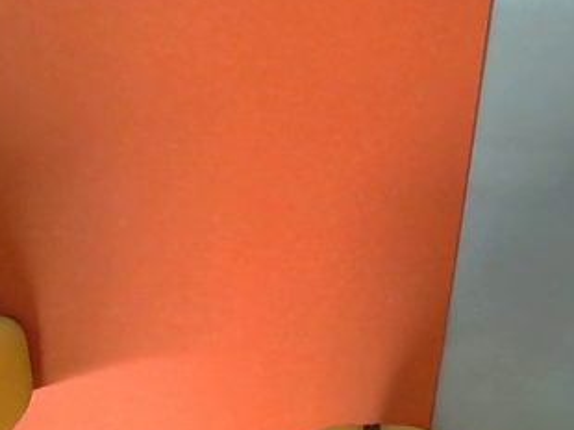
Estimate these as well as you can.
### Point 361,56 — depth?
It's 9cm away.

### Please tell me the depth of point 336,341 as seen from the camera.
Point 336,341 sits about 10cm away.

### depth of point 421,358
I'd estimate 9cm.

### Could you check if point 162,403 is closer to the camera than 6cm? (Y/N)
N

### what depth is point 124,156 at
I'd estimate 11cm.

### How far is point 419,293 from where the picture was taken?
Roughly 9cm from the viewpoint.

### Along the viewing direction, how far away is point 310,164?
I'd estimate 10cm.

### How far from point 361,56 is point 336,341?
It's about 4cm.

